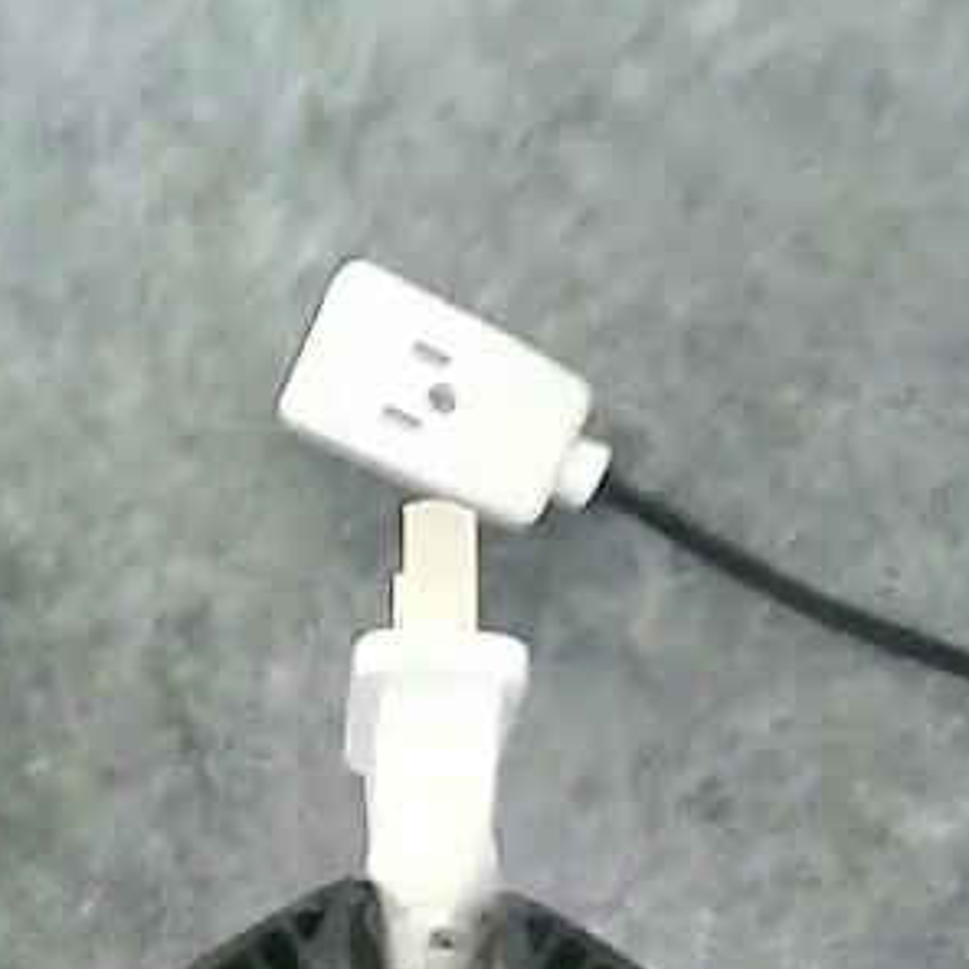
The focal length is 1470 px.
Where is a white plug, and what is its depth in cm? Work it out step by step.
Pixel: (423, 394)
Opposite edges: (307, 334), (598, 484)
Size in the image = sqrt((598 - 307)^2 + (484 - 334)^2) = 327 px
Physical size: about 5.7 cm
Depth = focal length * physical size / size in the image = 1470 * 5.7 / 327 = 25.6 cm
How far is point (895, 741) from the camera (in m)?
0.28
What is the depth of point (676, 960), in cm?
28.4
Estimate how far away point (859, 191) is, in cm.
27.9
